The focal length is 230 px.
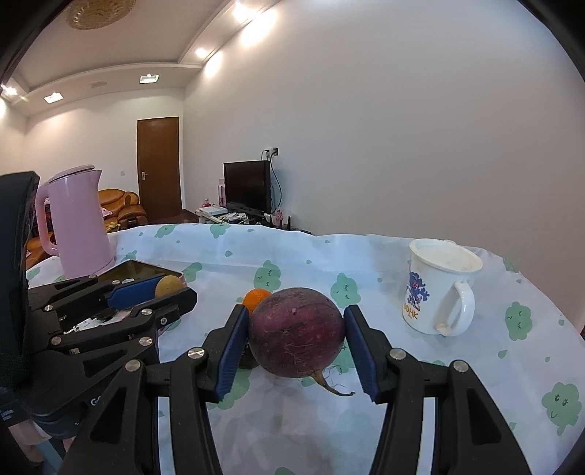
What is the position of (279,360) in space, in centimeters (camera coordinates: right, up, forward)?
(-0.8, -5.1, 9.6)

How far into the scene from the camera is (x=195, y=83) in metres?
2.810

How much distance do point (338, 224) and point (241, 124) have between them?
1.538 m

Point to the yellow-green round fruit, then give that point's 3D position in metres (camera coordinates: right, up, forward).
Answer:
(167, 286), at (-0.094, -0.025, 0.143)

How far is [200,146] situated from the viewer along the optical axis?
9.634 ft

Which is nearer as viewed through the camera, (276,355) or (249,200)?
(276,355)

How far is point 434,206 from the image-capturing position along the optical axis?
3.252 feet

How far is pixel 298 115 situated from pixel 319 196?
66.7 cm

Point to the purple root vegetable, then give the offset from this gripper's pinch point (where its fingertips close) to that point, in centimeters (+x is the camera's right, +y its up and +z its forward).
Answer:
(297, 331), offset (0.0, 0.1, -3.2)

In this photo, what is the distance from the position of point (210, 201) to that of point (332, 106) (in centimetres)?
225.7

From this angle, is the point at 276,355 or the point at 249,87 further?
the point at 249,87

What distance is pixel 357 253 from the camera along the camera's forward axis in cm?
35.1

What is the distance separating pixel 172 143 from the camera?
3.516m

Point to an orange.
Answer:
(256,298)

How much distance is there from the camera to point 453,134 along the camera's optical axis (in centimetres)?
80.1

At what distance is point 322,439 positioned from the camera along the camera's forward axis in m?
0.124

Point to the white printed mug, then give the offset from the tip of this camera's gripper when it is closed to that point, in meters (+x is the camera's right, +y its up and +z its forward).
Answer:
(439,289), offset (0.152, -0.003, 0.073)

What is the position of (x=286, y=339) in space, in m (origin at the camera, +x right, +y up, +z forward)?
(-0.004, -0.039, 0.096)

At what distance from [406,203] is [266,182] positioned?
1.083 meters

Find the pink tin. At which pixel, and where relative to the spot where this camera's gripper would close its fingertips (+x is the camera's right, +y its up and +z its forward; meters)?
(146, 270), offset (-0.242, 0.006, 0.175)

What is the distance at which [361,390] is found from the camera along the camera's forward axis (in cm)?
16.7

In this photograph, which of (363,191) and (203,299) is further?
(363,191)
